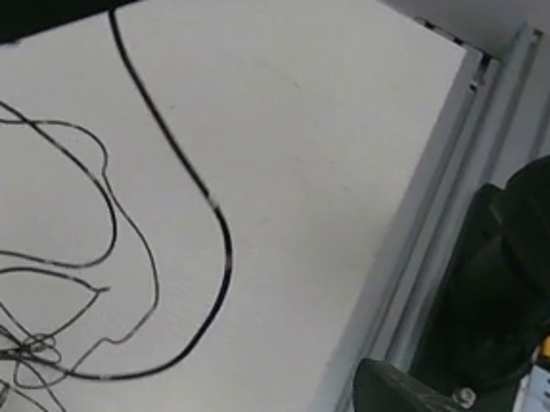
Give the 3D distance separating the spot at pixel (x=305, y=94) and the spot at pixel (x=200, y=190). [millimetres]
Roughly 135 millimetres

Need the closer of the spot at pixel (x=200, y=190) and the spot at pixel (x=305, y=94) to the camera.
The spot at pixel (x=200, y=190)

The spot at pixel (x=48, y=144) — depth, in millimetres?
Roughly 510 millimetres

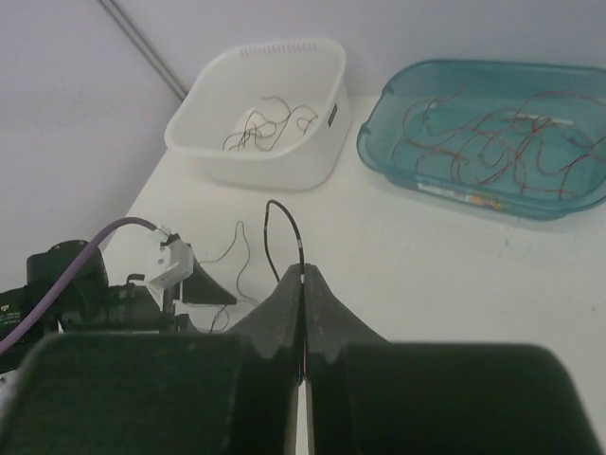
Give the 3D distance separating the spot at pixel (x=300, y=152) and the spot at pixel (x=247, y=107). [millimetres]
Roughly 353 millimetres

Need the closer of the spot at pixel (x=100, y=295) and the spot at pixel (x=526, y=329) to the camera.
The spot at pixel (x=100, y=295)

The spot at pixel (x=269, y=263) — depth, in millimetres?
Roughly 672 millimetres

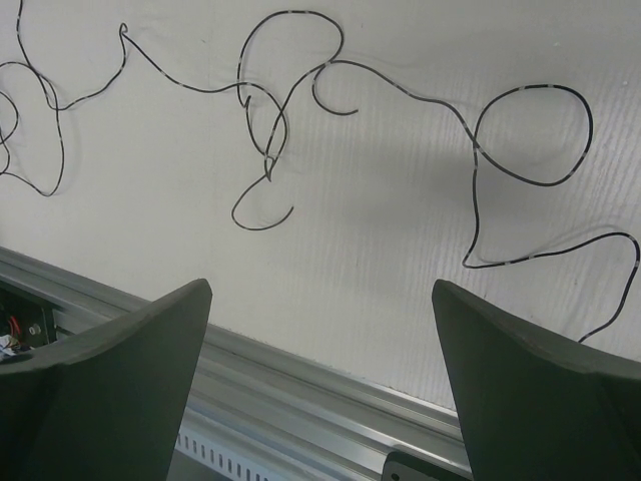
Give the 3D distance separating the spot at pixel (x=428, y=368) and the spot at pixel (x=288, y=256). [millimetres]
Roughly 123 millimetres

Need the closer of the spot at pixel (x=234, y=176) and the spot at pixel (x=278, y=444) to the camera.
The spot at pixel (x=234, y=176)

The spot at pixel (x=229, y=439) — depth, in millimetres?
Roughly 367 millimetres

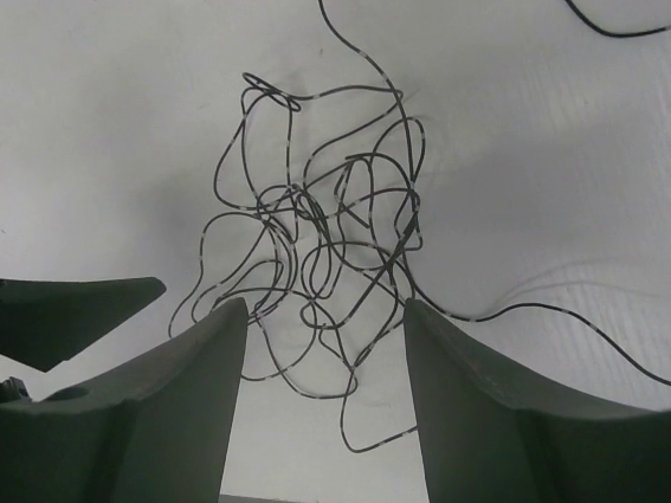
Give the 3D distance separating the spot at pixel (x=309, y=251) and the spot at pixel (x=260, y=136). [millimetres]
Roughly 69 millimetres

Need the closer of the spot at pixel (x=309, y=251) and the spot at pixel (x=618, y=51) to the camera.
The spot at pixel (x=618, y=51)

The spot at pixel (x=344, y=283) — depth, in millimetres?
Roughly 252 millimetres

